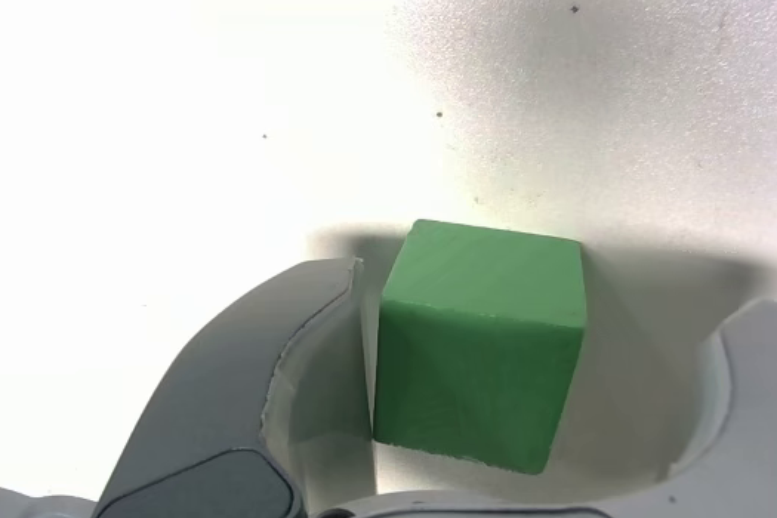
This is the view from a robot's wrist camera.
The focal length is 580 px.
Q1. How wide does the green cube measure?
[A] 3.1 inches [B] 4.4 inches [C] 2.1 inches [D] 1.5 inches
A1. [D]

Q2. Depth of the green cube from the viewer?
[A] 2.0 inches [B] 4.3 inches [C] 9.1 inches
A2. [B]

